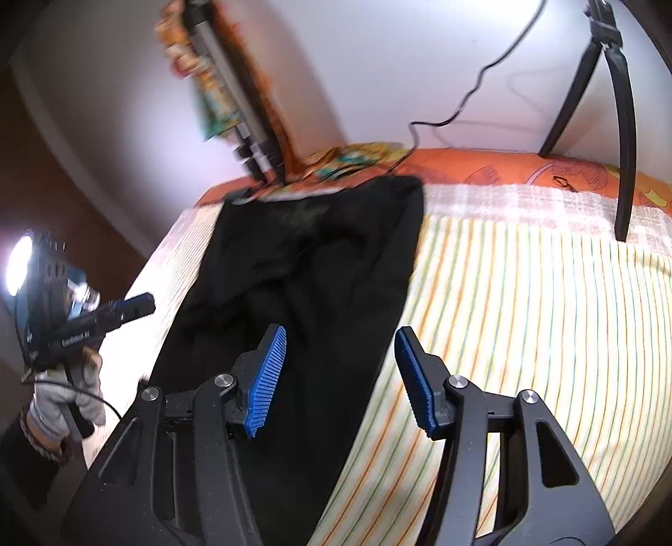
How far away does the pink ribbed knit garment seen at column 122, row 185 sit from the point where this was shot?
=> I don't see a pink ribbed knit garment.
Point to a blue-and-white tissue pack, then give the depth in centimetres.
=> I can't see the blue-and-white tissue pack here.
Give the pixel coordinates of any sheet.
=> column 524, row 294
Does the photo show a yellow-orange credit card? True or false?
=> false
